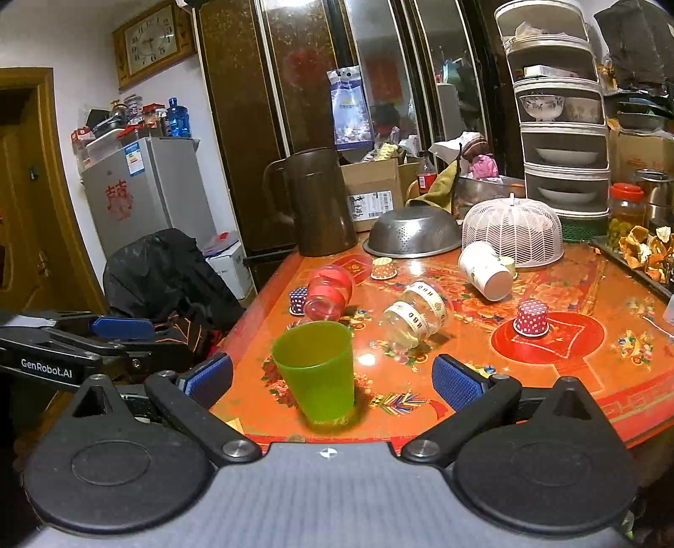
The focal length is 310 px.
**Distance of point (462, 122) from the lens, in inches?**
It's 45.4 inches away.

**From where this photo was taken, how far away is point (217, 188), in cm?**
It's 186.9 centimeters away.

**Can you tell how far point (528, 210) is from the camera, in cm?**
48.7 centimeters from the camera.

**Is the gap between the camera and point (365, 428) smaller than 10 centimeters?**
no

